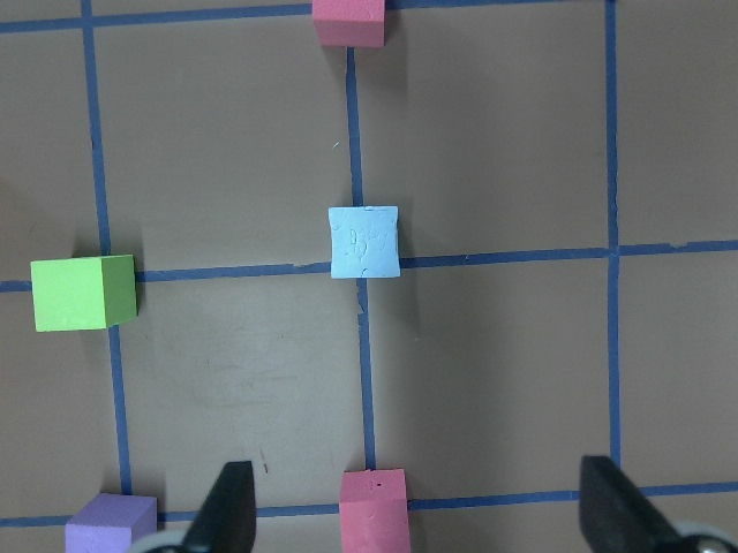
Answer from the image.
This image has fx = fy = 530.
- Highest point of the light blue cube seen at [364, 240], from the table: 6 centimetres.
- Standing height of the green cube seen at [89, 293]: 6 centimetres.
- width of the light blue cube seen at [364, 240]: 5 centimetres.
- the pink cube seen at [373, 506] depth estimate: 47 centimetres.
